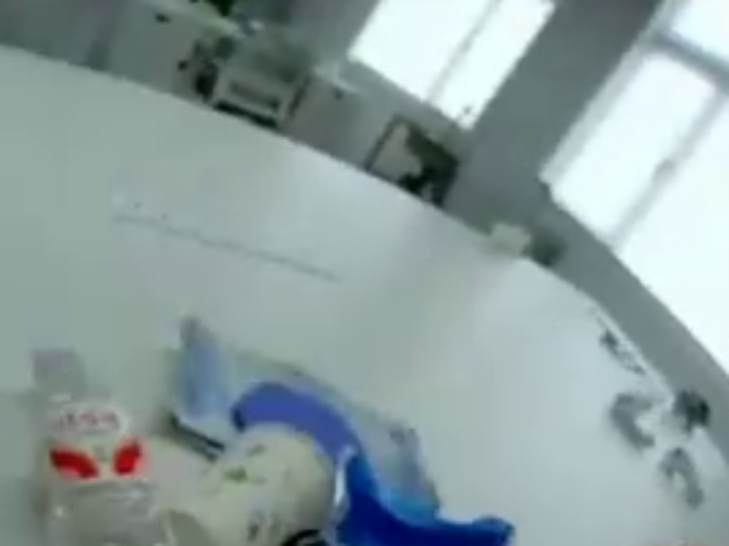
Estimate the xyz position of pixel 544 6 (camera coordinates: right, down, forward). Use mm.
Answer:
(1175, -1727, 3304)

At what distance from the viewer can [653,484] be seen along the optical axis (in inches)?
34.20

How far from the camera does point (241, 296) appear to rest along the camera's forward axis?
55.0 centimetres

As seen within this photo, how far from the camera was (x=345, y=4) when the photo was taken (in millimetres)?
4776

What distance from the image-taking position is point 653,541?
0.675 meters

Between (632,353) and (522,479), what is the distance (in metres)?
1.387

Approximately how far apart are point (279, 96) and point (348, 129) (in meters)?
0.496

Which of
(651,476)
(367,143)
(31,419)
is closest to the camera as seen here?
(31,419)

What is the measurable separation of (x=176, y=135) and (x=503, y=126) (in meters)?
2.737

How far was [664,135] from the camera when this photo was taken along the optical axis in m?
2.560

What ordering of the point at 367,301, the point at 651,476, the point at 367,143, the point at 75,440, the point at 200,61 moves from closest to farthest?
the point at 75,440 → the point at 367,301 → the point at 651,476 → the point at 200,61 → the point at 367,143

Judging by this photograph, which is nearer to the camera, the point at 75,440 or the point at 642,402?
the point at 75,440

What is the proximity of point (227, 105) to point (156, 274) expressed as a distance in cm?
293.9

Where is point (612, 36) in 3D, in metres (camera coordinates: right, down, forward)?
(1.399, -1.367, 2.848)

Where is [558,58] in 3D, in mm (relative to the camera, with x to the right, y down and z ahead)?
(1141, -1278, 3096)

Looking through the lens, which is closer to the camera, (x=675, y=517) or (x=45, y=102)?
(x=45, y=102)

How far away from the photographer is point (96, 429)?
24.2 cm

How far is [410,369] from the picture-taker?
0.633 m

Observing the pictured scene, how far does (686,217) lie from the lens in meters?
2.412

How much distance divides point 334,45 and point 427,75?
1.168 meters

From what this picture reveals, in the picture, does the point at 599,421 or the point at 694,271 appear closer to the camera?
the point at 599,421

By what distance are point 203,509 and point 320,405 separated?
207 mm

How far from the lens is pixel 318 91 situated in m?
3.412
